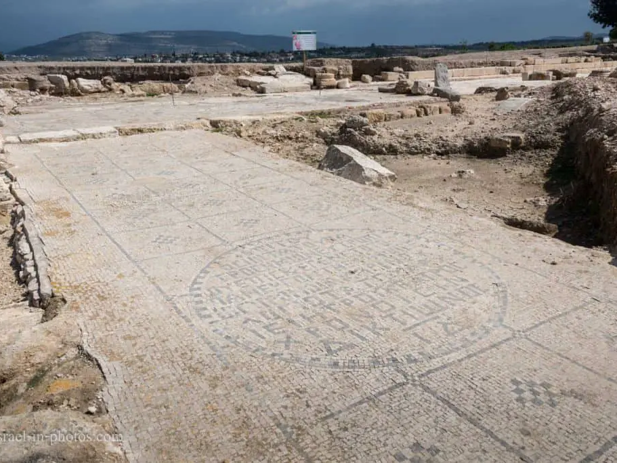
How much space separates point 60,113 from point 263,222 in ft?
33.6

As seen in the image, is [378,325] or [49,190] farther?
[49,190]

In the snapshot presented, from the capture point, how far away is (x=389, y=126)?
37.0 feet

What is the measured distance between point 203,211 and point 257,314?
2503mm

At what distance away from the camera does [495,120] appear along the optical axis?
35.4 feet

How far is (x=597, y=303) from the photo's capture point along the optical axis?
3798 mm

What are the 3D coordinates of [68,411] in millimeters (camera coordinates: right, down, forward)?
(-1185, 890, 2714)

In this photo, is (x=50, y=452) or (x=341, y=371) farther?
(x=341, y=371)

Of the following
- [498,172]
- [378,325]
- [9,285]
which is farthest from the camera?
[498,172]

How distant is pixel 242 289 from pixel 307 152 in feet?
19.4

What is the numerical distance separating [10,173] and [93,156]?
1453 millimetres

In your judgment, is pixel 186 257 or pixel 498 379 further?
pixel 186 257

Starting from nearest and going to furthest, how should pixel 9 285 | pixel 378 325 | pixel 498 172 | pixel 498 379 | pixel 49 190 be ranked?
pixel 498 379 → pixel 378 325 → pixel 9 285 → pixel 49 190 → pixel 498 172

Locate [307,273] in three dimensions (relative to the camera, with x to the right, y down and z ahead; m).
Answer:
(-0.01, 0.33, 4.37)

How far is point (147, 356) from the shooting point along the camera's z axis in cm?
322

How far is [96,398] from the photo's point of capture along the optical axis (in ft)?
9.35

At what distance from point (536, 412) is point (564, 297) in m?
1.40

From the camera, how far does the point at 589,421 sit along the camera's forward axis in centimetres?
266

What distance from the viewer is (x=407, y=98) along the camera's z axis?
15.2 metres

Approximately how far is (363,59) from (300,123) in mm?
12320

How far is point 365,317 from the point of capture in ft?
12.0

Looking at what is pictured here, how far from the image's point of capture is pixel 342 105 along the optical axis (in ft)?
46.3

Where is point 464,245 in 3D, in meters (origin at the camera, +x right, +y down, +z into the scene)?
(1.40, 0.13, 4.88)
